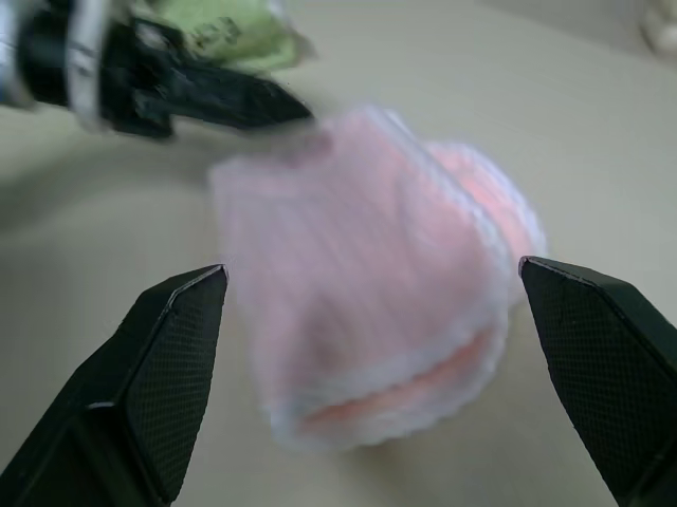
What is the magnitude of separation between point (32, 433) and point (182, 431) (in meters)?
0.024

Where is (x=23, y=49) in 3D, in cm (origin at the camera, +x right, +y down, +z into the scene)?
(-14.7, -9.7, 19.6)

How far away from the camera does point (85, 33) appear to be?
194 millimetres

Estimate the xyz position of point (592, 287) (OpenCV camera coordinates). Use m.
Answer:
(0.047, 0.006, 0.075)

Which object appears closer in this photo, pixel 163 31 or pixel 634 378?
pixel 634 378

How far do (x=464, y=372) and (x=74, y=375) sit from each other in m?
0.135

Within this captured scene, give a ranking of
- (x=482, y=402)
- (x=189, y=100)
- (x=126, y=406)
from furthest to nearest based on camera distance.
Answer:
(x=189, y=100) > (x=482, y=402) > (x=126, y=406)

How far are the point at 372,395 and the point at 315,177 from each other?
0.445 feet

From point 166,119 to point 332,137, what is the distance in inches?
3.99

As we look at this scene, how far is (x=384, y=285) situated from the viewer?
0.180 metres

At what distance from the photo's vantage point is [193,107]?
0.703ft

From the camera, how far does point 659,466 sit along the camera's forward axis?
6.2 centimetres

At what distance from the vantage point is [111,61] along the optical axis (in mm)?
205

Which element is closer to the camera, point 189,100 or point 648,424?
point 648,424

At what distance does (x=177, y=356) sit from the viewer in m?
0.071

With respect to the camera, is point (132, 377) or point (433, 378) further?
point (433, 378)

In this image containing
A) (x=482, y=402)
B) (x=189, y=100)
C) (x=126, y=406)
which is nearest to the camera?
(x=126, y=406)

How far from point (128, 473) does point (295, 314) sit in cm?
11.7

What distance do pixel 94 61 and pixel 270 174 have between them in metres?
0.105

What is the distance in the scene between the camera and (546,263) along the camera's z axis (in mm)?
95

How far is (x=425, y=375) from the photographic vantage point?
15.9 centimetres

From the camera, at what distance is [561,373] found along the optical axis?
8.5cm

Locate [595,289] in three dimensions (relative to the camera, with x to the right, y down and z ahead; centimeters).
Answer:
(4.7, 0.7, 7.4)
